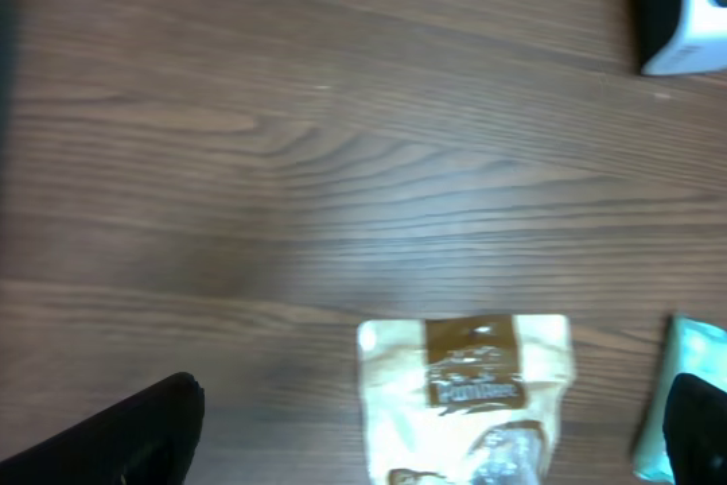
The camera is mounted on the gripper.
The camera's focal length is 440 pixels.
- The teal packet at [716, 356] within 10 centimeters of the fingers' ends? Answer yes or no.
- no
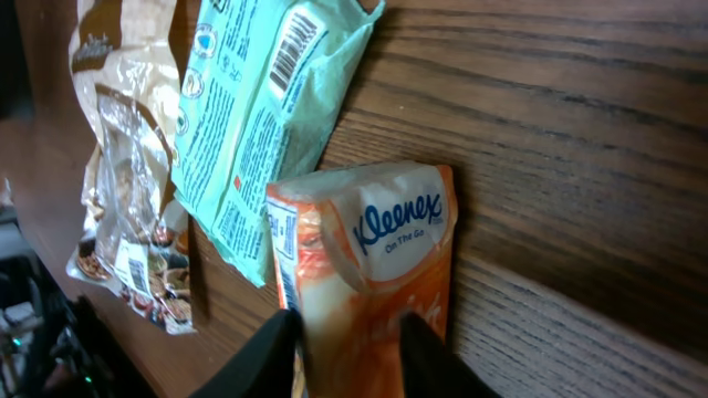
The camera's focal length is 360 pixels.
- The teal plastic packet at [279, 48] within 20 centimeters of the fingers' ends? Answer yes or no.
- yes
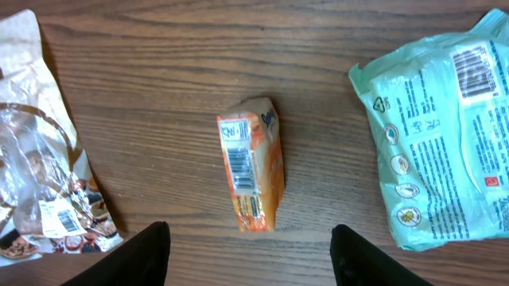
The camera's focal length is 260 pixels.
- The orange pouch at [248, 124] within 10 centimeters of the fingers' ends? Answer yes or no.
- yes
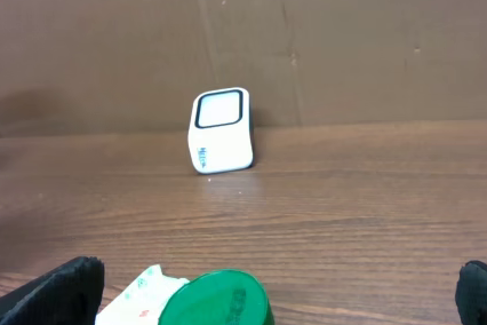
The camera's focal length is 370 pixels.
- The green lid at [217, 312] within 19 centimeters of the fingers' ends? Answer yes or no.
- yes
